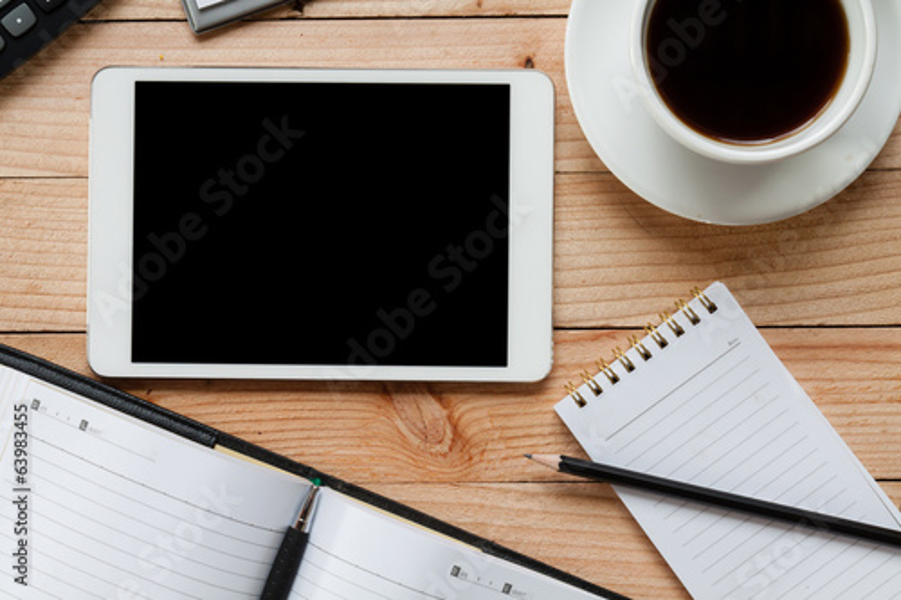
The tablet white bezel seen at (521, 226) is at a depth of 57.1 centimeters.
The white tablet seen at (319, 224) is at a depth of 56.9 centimeters.
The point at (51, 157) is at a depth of 58.1 centimeters.
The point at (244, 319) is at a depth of 56.9 centimeters.
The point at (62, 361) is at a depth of 58.2 centimeters.
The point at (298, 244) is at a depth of 56.9 centimeters.
